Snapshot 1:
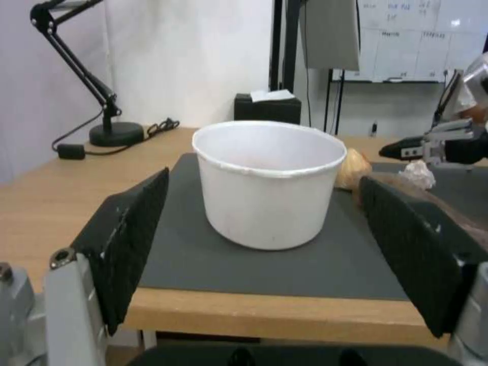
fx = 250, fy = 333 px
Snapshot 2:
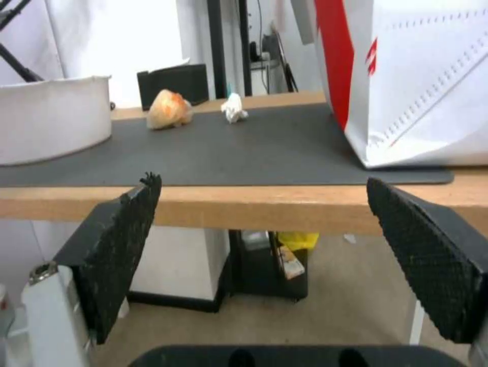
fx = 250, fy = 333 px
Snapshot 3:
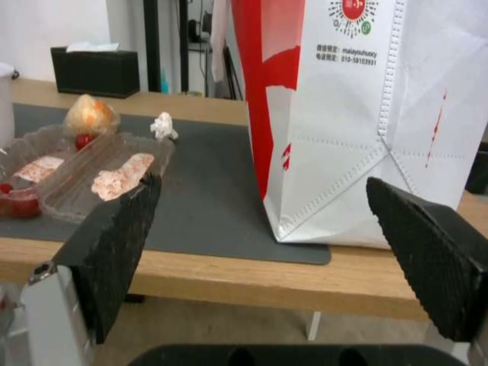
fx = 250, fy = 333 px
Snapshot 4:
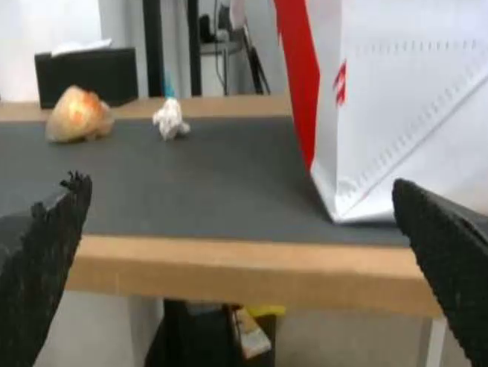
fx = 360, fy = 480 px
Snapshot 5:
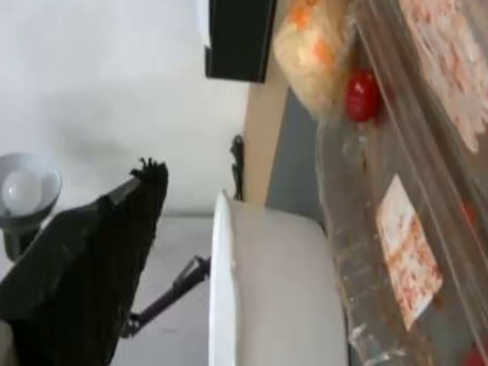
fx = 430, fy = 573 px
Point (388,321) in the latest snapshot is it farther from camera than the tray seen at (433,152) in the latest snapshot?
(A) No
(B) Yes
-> (B)
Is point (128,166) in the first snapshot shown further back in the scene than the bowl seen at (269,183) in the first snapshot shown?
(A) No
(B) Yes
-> (B)
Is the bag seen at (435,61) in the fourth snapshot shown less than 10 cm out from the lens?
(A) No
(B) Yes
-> (A)
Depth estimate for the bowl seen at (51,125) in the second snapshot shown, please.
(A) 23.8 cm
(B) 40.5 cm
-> (B)
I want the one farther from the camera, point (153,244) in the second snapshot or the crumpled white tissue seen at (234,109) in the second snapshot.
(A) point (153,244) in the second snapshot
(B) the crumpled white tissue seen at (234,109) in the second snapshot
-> (A)
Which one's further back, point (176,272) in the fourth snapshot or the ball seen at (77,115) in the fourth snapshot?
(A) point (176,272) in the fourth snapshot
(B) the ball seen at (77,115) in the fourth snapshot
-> (B)
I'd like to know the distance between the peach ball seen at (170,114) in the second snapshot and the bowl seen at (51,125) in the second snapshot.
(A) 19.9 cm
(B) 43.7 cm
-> (A)
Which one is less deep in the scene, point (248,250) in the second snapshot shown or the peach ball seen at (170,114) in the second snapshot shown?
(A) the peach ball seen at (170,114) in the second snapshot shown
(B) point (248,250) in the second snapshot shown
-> (A)
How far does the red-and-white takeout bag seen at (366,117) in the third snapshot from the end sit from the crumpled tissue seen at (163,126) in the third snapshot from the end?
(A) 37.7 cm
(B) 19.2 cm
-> (A)
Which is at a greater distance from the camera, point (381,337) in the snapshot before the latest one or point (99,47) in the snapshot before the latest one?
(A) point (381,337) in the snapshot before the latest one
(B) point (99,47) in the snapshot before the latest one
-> (A)
